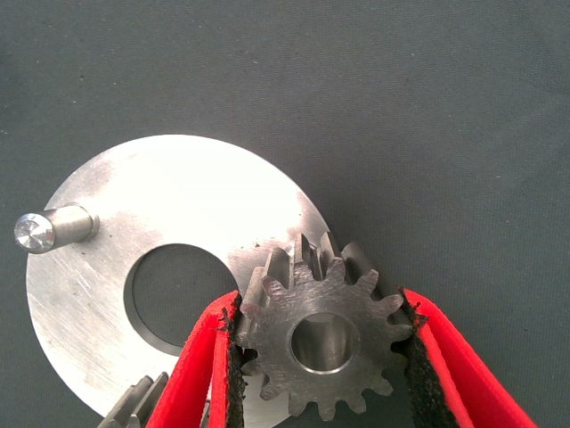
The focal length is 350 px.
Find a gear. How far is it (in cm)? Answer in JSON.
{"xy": [321, 327], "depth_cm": 9.1}
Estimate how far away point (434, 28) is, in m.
0.12
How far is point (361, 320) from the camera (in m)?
0.08
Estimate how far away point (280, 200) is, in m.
0.13
